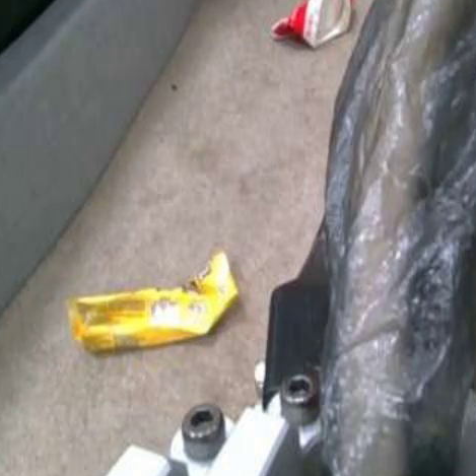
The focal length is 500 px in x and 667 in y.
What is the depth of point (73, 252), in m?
0.683
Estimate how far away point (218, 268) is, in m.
0.617
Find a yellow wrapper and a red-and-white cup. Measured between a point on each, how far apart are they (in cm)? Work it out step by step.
Yellow wrapper: pixel (155, 314), depth: about 59.7 cm
Red-and-white cup: pixel (320, 16), depth: about 91.5 cm
Gap across the image: about 43.6 cm
Depth gap = 91.5 - 59.7 = 31.8 cm
Straight-line distance = sqrt(gap across the image^2 + depth gap^2) = sqrt(43.6^2 + 31.8^2) = 54.0 cm
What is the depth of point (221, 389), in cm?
56.0
